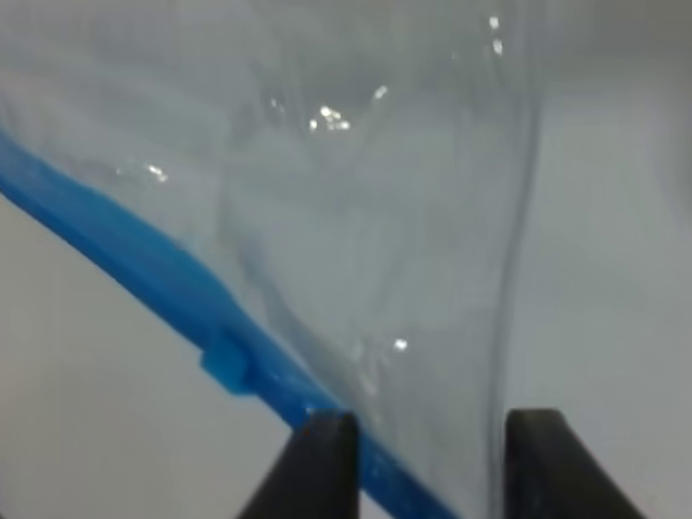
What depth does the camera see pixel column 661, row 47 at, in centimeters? ~13.2 centimeters
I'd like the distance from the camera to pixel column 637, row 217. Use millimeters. ~144 millimeters
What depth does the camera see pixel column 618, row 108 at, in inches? ~5.5 inches
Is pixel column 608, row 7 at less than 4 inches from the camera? nope
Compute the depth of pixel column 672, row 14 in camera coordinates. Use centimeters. ~12.9 centimeters
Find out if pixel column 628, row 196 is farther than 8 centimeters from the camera yep
